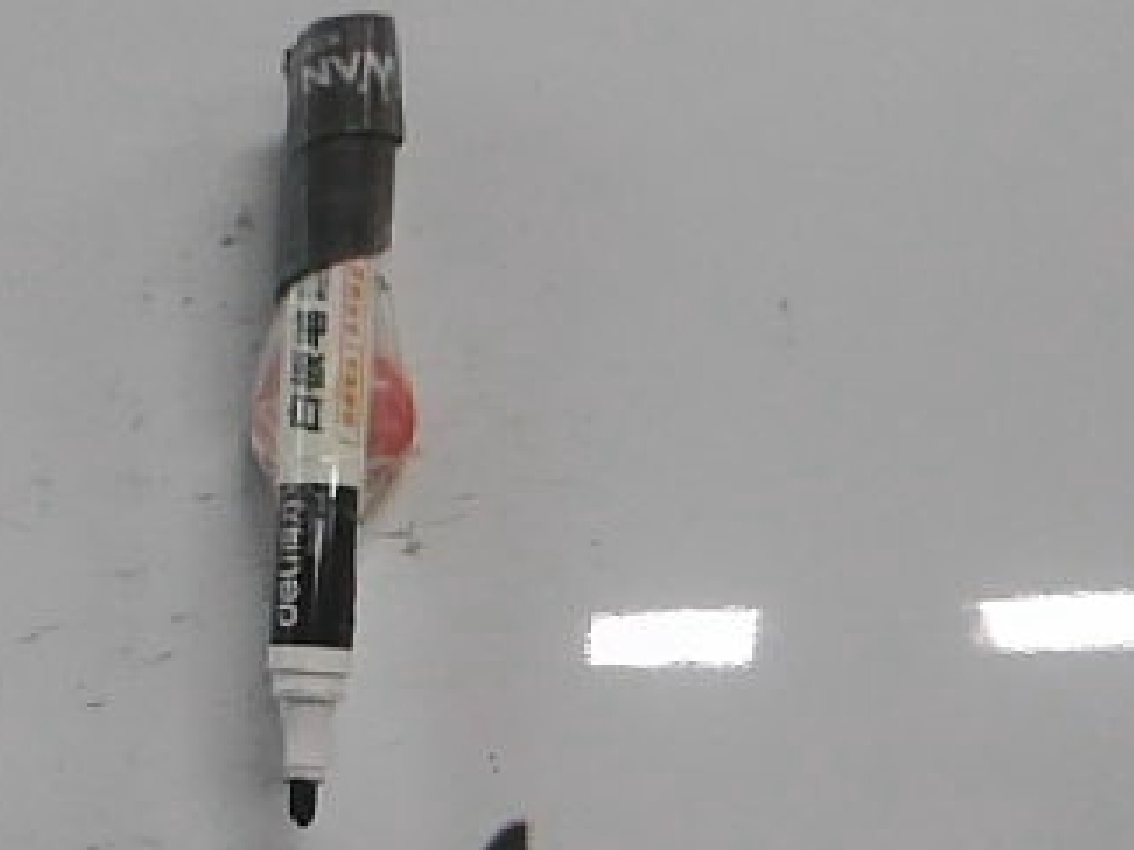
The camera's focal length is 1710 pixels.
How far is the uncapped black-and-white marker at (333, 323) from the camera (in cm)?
29.5
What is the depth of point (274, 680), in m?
0.292
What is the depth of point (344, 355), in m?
0.296
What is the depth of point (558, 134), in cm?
32.5
